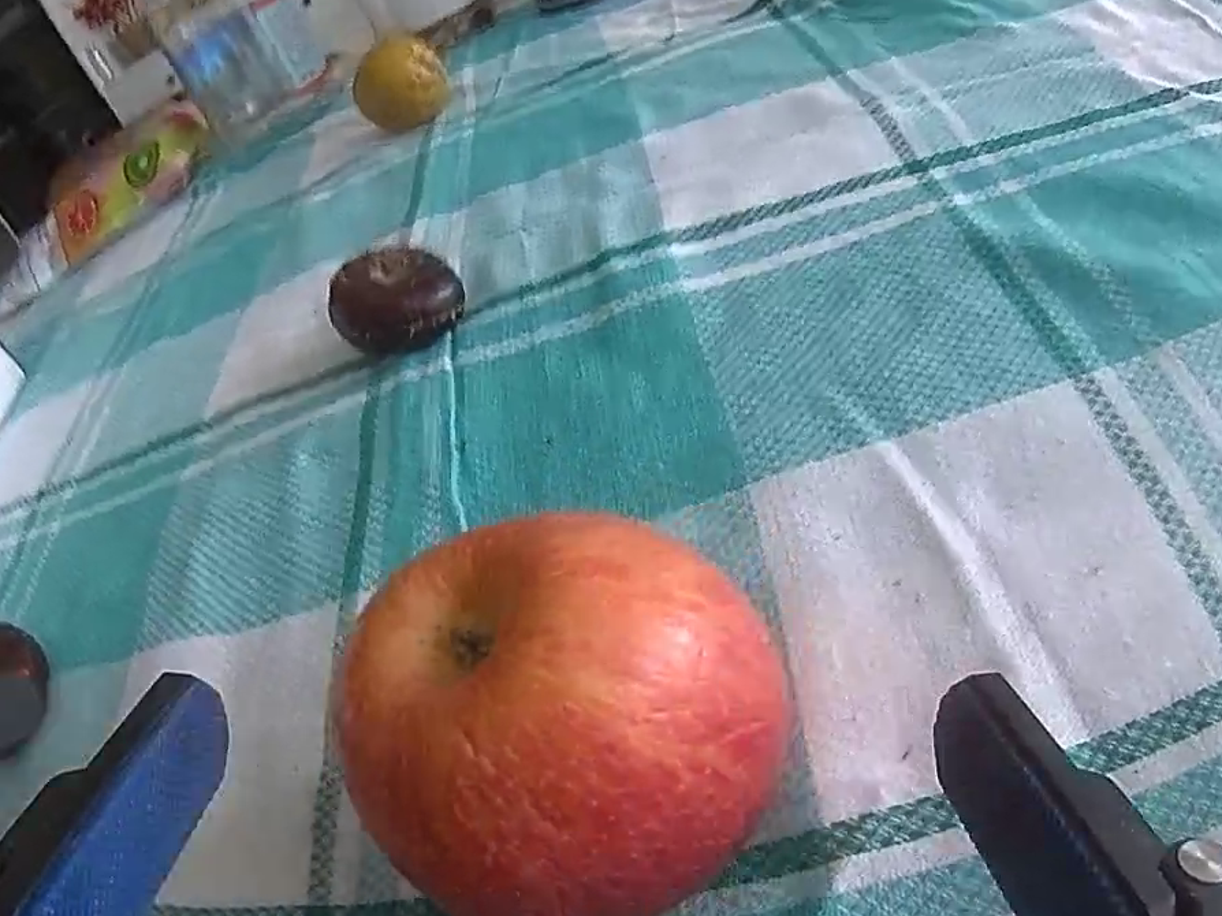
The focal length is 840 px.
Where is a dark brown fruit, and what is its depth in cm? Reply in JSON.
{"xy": [392, 302], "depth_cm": 24.4}
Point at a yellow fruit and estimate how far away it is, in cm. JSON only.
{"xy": [399, 92], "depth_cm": 38.0}
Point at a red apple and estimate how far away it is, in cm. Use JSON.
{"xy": [559, 696], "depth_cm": 9.6}
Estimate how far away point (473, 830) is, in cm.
9.3
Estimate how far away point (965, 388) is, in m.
0.168
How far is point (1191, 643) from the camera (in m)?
0.113
